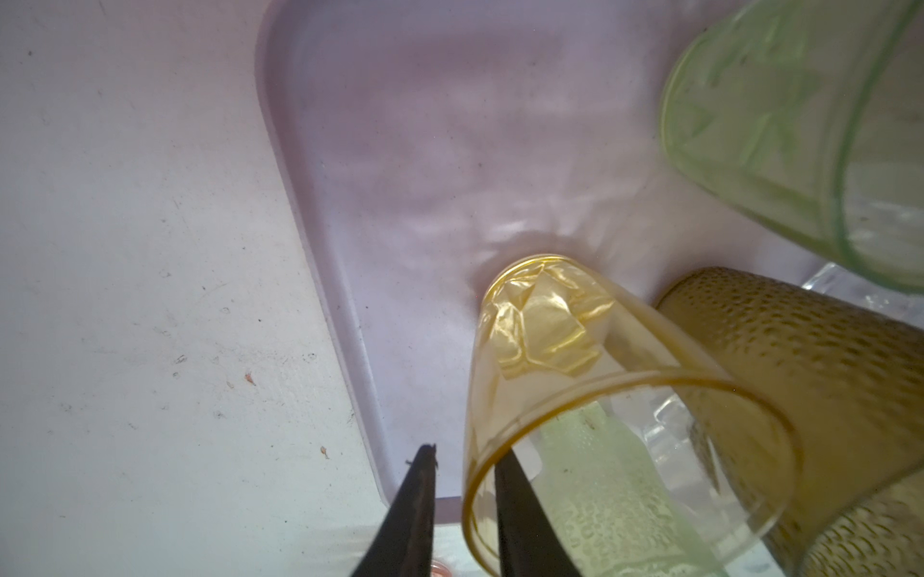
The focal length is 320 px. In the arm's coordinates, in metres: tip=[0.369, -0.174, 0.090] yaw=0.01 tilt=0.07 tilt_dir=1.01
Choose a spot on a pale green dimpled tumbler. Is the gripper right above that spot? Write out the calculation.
Pale green dimpled tumbler: pixel (794, 103)
Where the gripper would land: (463, 466)
Offset right in the picture ≈ 0.070 m
Offset up in the picture ≈ 0.089 m
Picture right, in the arm's axes = (cos(yaw), sin(yaw)) = (cos(0.01), sin(0.01)) = (1.000, 0.010)
Picture up, in the arm's axes = (-sin(yaw), cos(yaw)) = (-0.010, 1.000)
Move = offset right · picture right + offset up · picture up = 0.070 · (1.000, 0.010) + 0.089 · (-0.010, 1.000) = (0.069, 0.090) m
Target = tip + move = (0.369, -0.174) + (0.069, 0.090) = (0.438, -0.084) m
Distance to move = √(0.069² + 0.090²) = 0.113 m
Lined up (within 0.02 m)? 0.113 ≥ 0.02, so no
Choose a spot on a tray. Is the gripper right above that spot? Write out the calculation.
Tray: pixel (463, 123)
Where the gripper would land: (463, 466)
Offset right in the picture ≈ 0.003 m
Offset up in the picture ≈ 0.088 m
Picture right, in the arm's axes = (cos(yaw), sin(yaw)) = (cos(0.01), sin(0.01)) = (1.000, 0.010)
Picture up, in the arm's axes = (-sin(yaw), cos(yaw)) = (-0.010, 1.000)
Move = offset right · picture right + offset up · picture up = 0.003 · (1.000, 0.010) + 0.088 · (-0.010, 1.000) = (0.002, 0.088) m
Target = tip + move = (0.369, -0.174) + (0.002, 0.088) = (0.371, -0.086) m
Distance to move = √(0.002² + 0.088²) = 0.088 m
Lined up (within 0.02 m)? 0.088 ≥ 0.02, so no
